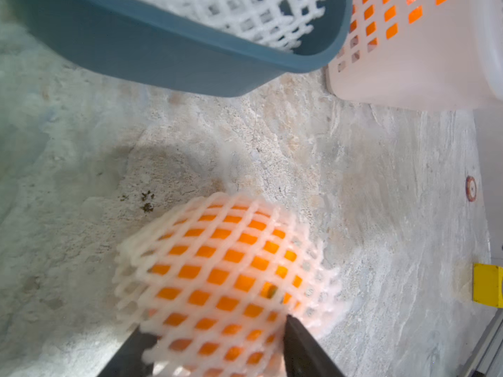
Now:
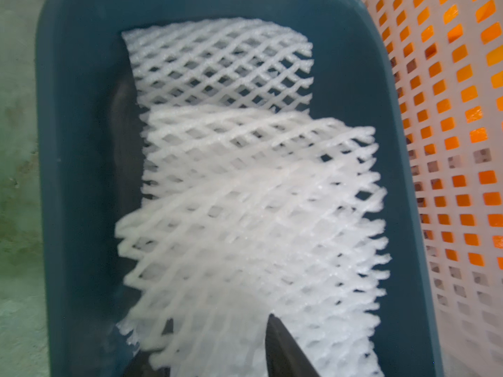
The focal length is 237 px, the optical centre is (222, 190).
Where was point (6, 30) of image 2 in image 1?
out of view
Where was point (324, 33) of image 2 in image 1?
out of view
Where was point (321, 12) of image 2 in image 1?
out of view
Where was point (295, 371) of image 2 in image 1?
on the gripper
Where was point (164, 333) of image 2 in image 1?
moved
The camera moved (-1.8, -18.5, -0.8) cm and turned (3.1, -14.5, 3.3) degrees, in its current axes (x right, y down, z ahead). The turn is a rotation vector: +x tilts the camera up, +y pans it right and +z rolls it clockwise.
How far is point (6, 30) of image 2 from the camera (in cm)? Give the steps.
Same point in image 1: out of view, so can't triangulate
Depth by eye ~ 13.7 cm
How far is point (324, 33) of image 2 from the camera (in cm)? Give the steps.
Same point in image 1: out of view, so can't triangulate
Depth by eye ~ 12.9 cm
